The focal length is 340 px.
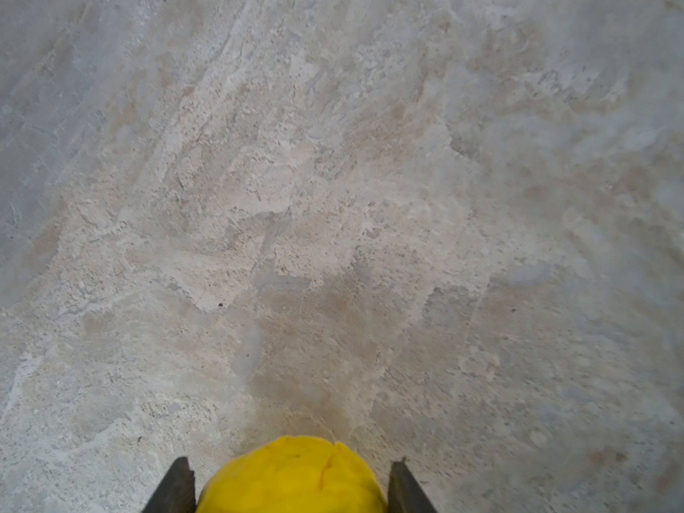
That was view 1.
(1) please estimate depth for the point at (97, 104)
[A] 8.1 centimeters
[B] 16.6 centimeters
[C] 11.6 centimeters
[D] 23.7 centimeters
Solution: B
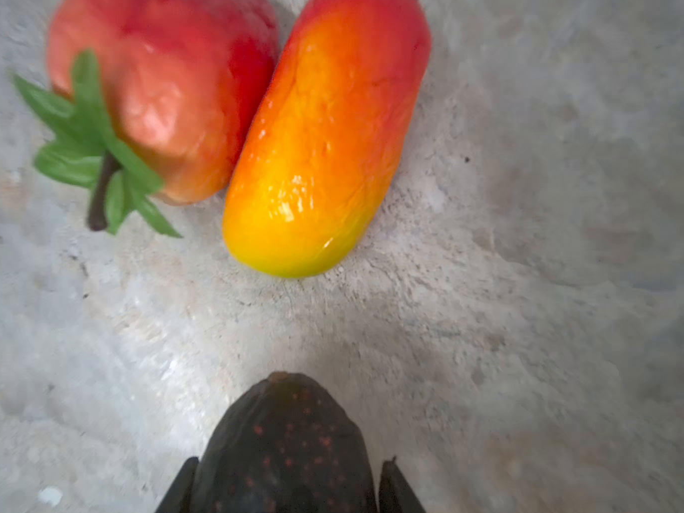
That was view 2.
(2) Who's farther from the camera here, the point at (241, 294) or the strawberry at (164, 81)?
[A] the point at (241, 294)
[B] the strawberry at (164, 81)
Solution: A
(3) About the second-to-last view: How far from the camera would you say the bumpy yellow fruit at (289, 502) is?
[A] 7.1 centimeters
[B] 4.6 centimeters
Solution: A
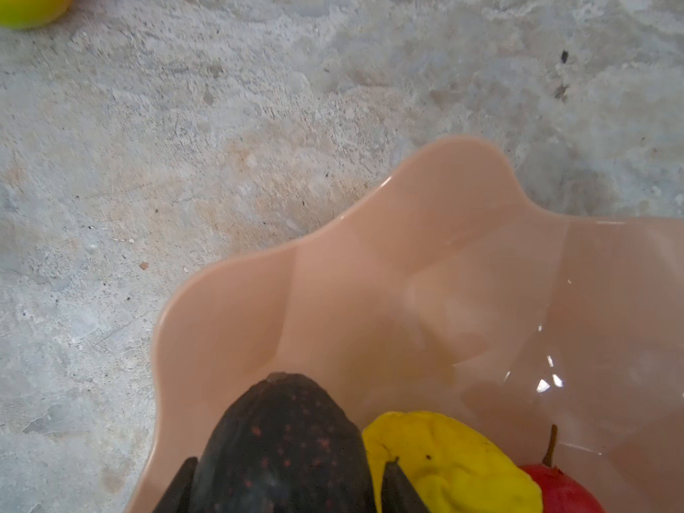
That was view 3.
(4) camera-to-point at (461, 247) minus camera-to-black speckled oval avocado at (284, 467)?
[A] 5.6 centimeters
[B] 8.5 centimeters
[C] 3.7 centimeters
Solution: B
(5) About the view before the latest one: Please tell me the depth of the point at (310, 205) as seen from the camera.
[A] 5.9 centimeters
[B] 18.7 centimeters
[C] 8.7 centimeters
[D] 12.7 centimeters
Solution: C
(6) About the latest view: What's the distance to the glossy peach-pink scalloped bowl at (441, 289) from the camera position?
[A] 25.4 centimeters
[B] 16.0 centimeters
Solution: B
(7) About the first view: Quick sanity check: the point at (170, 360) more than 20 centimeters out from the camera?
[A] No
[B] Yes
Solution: A
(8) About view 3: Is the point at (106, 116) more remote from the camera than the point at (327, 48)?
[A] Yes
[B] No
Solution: B
